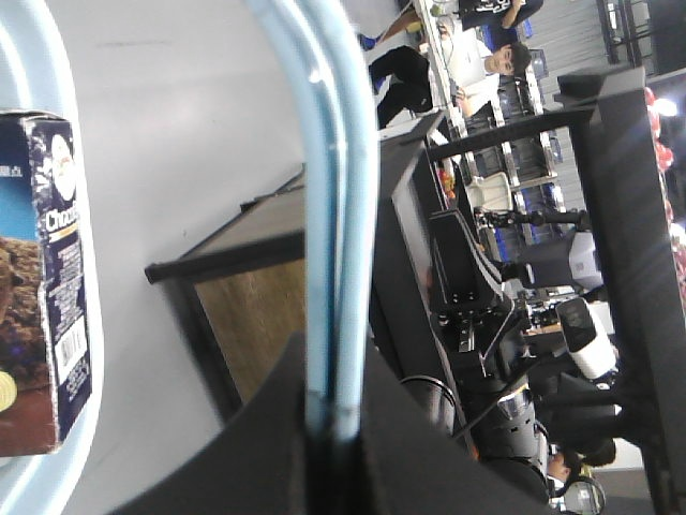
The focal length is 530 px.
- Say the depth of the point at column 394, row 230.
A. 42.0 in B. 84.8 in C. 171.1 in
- A
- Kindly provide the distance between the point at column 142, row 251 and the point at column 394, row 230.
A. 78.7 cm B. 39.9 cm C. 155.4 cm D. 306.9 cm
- A
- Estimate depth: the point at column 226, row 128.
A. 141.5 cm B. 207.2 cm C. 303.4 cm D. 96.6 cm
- B
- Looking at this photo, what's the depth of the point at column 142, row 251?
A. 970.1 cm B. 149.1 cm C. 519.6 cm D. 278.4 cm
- B
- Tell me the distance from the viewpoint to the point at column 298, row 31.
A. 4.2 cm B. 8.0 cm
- B
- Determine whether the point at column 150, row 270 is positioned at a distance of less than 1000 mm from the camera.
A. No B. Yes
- A
